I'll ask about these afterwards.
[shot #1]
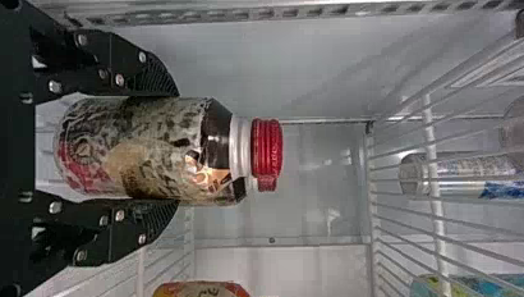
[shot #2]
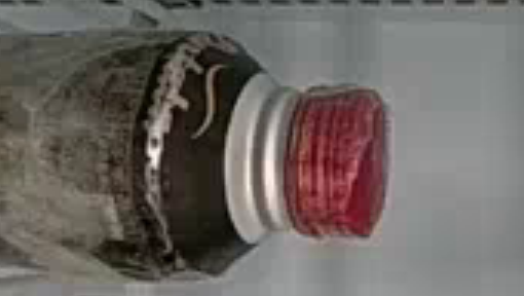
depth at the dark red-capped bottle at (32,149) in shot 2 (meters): 0.163
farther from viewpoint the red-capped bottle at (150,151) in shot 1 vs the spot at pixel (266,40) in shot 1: spot at pixel (266,40) in shot 1
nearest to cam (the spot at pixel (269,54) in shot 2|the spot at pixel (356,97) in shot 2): spot at pixel (356,97) in shot 2
